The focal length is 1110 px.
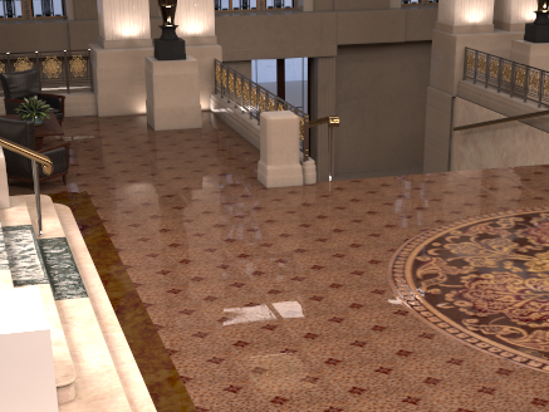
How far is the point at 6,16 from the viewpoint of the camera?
24.2 m

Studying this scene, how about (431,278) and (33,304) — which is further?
(431,278)

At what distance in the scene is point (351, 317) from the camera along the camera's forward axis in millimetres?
9066

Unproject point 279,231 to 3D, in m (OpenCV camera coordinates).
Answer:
(0.05, 0.27, 11.46)

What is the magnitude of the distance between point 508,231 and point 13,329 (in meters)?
6.23

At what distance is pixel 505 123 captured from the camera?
17.3m

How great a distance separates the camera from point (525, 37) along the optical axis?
1823cm

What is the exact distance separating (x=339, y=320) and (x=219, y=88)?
9.47 metres

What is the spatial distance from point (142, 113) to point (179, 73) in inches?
61.1

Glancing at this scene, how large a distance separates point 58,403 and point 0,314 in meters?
0.73

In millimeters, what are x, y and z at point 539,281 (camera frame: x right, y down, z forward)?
(2370, 677, 9901)

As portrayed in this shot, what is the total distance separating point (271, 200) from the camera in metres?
12.7

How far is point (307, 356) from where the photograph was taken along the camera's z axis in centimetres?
828

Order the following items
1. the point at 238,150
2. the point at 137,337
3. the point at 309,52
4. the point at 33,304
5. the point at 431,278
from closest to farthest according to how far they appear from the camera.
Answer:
the point at 33,304, the point at 137,337, the point at 431,278, the point at 238,150, the point at 309,52

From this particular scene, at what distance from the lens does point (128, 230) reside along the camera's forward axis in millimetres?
11548

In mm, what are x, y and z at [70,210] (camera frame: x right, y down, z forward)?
(-2234, 58, 12322)

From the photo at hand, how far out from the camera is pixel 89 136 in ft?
52.9

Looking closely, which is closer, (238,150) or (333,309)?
(333,309)

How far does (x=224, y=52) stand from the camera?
2464 centimetres

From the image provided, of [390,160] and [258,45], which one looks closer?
[258,45]

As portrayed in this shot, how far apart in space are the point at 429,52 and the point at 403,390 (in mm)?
19747

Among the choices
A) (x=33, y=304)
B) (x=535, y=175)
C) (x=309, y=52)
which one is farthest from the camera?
(x=309, y=52)

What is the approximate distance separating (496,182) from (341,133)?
13.3 meters
